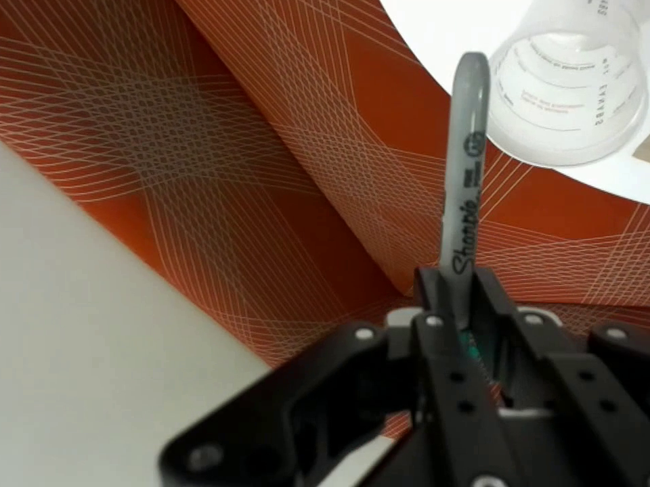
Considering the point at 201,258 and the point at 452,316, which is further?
the point at 201,258

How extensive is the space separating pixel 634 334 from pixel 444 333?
4.5 cm

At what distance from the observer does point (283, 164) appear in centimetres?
102.0

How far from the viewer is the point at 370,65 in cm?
80.8

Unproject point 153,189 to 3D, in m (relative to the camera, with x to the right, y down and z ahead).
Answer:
(-0.281, -0.090, 0.845)

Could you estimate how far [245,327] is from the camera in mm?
1037

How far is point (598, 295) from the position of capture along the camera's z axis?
99.8 centimetres

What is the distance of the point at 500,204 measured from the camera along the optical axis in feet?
3.007

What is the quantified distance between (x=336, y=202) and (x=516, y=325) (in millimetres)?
1022

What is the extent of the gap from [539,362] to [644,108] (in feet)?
0.730

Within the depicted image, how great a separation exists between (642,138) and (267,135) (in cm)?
73.4

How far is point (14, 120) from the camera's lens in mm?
731

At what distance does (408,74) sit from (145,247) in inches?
20.91

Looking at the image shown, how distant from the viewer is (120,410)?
37.61 inches

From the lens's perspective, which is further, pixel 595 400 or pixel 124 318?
pixel 124 318

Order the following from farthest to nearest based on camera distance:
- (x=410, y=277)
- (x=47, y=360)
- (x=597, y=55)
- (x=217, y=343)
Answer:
1. (x=410, y=277)
2. (x=217, y=343)
3. (x=47, y=360)
4. (x=597, y=55)

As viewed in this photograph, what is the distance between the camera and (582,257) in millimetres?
927

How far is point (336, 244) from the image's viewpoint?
1124 millimetres

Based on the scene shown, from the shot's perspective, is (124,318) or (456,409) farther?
(124,318)

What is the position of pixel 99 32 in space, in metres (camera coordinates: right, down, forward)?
(-0.332, -0.313, 0.769)

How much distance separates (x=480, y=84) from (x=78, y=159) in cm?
76.7

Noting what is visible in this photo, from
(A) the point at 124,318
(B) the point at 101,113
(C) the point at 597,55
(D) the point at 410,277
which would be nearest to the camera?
(C) the point at 597,55

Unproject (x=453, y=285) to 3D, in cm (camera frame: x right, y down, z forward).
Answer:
(4.1, 1.3, 15.5)
